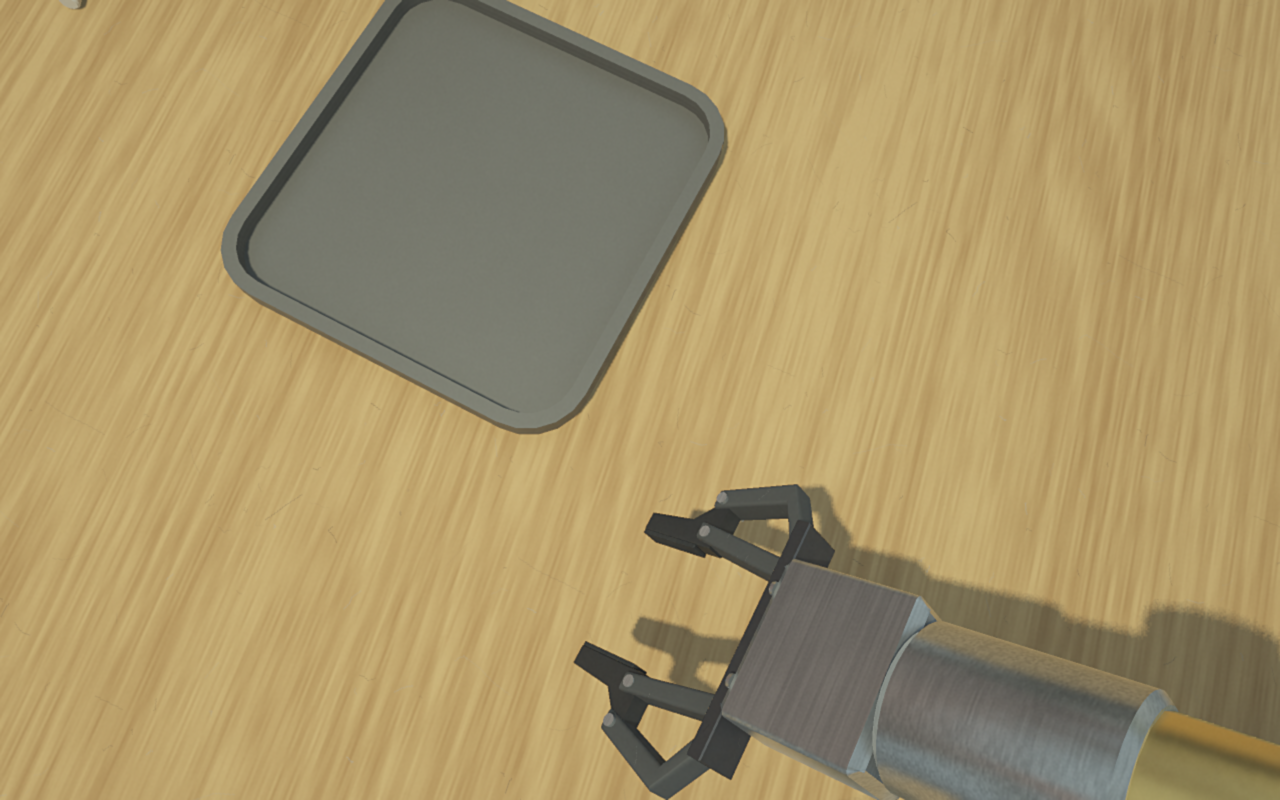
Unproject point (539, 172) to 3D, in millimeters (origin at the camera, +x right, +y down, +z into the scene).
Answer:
(-56, -126, 505)

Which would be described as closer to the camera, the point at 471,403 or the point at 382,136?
the point at 471,403

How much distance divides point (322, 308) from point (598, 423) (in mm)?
158

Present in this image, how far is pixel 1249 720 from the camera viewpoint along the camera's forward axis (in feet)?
1.434

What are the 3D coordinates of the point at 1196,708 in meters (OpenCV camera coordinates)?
(0.266, 0.148, 0.438)

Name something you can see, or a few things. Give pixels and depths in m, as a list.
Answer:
- tray [478, 205]: 0.499 m

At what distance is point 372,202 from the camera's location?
498 millimetres

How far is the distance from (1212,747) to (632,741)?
17.4 centimetres

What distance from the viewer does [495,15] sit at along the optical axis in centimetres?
52.8

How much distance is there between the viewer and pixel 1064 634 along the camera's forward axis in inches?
17.57

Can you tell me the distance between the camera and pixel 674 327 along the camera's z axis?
485 millimetres

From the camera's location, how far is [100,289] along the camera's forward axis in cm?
48.5

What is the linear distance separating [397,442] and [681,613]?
16.7 cm

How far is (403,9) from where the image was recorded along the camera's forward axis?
1.731 ft

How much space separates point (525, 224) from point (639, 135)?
0.273 feet

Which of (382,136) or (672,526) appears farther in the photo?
(382,136)

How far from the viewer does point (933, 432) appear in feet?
1.551

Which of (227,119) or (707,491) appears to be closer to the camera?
(707,491)
